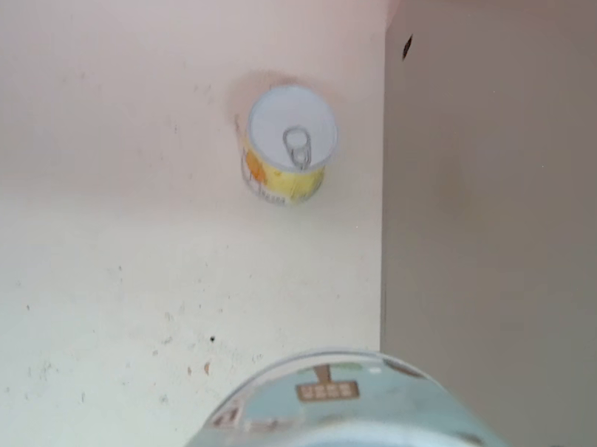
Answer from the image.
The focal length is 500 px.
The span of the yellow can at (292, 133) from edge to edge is 2.7 in.
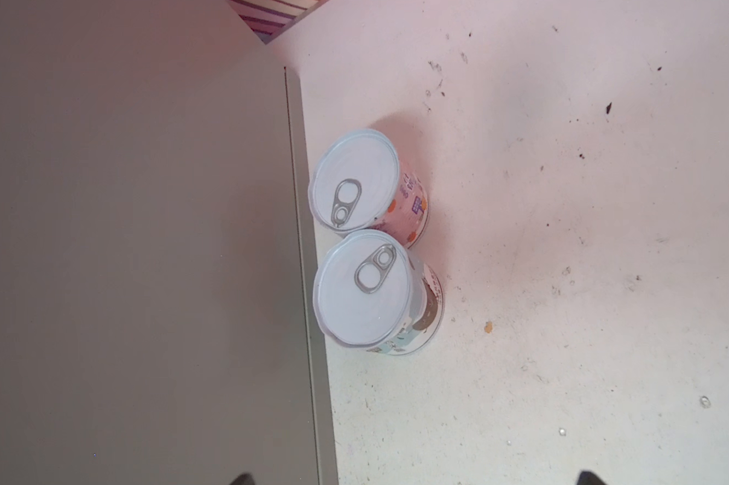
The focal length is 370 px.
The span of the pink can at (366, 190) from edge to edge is 3.4 in.
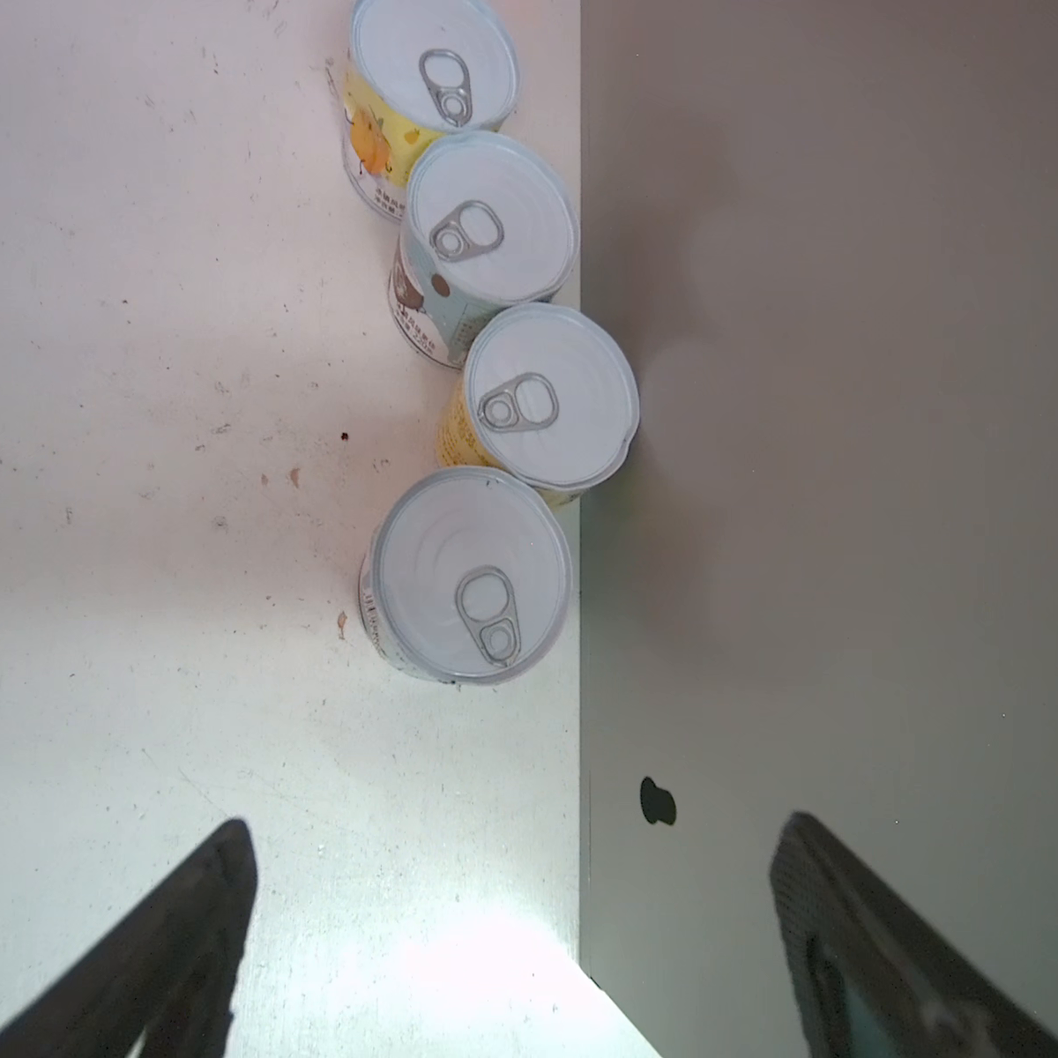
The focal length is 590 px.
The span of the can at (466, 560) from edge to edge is 3.0 in.
